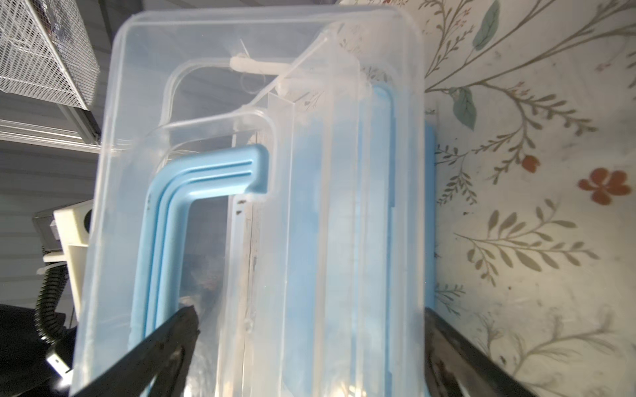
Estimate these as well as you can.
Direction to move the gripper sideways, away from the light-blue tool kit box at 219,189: right.
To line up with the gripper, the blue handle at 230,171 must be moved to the right in this image.
